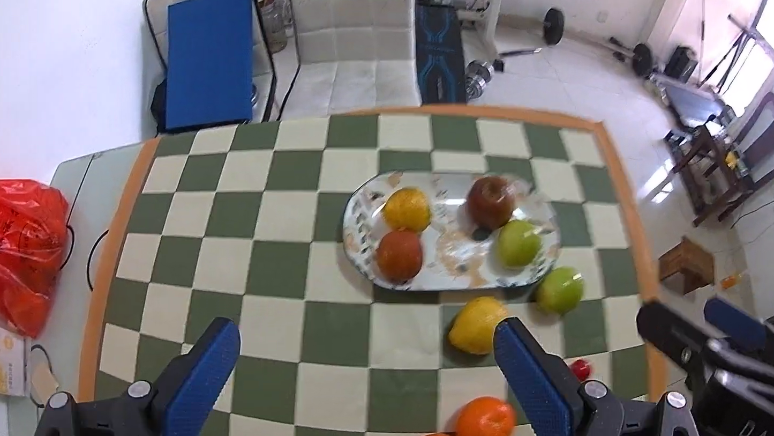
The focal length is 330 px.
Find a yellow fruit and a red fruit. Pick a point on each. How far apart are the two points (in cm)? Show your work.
Yellow fruit: pixel (406, 208), depth ≈ 36.2 cm
Red fruit: pixel (399, 255), depth ≈ 33.9 cm
Difference in the image plane ≈ 5.1 cm
Depth difference = 36.2 - 33.9 = 2.3 cm
Total distance = √(difference in the image plane² + depth difference²) = √(5.1² + 2.3²) = 5.6 cm
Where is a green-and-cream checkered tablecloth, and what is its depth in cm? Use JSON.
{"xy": [256, 258], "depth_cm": 40.7}
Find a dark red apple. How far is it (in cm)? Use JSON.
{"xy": [490, 201], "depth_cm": 36.1}
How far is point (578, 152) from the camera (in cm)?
46.3
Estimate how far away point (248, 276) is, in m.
0.396
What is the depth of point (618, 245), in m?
0.387
